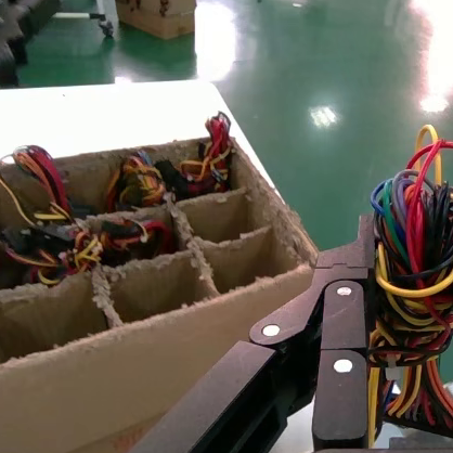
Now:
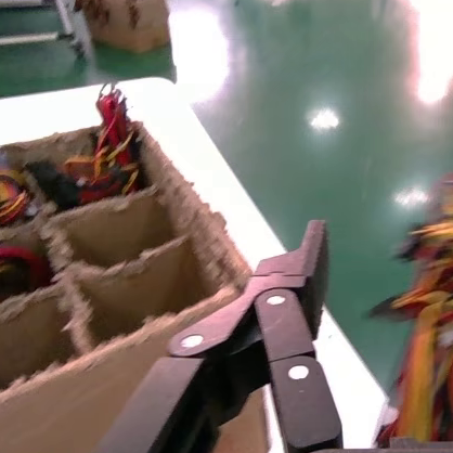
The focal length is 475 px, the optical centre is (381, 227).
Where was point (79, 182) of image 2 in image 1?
[189, 178]
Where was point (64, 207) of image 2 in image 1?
[182, 196]
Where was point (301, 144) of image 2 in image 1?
[311, 144]
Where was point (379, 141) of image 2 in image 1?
[383, 149]
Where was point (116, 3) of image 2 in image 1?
out of view
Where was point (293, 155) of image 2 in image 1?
[302, 153]
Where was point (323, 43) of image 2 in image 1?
[338, 49]
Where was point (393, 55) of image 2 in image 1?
[404, 68]
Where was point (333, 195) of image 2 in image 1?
[337, 195]
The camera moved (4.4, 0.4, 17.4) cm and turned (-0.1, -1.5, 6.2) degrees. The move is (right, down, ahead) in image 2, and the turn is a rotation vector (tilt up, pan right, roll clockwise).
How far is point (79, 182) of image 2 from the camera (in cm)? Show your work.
In image 1: (189, 178)
Lens distortion: small
Without the rotation = (189, 178) rotated by (0.1, 1.5, -6.2) degrees = (199, 198)
Shift in x = 199 - 79 = 120 px
Pixels from centre = 199 - 381 = -182 px
Depth = (focal length * move right - pixels from centre * move ahead) / shift = (475 * 4.4 - (-182) * 17.4) / 120 = (2090 - (-3166.8)) / 120 = 5256.8 / 120 = 43.8 cm
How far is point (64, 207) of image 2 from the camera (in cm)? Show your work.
In image 1: (182, 196)
Lens distortion: small
Without the rotation = (182, 196) rotated by (0.1, 1.5, -6.2) degrees = (194, 216)
Shift in x = 194 - 64 = 130 px
Pixels from centre = 194 - 381 = -187 px
Depth = (focal length * move right - pixels from centre * move ahead) / shift = (475 * 4.4 - (-187) * 17.4) / 130 = (2090 - (-3253.8)) / 130 = 5343.8 / 130 = 41.1 cm
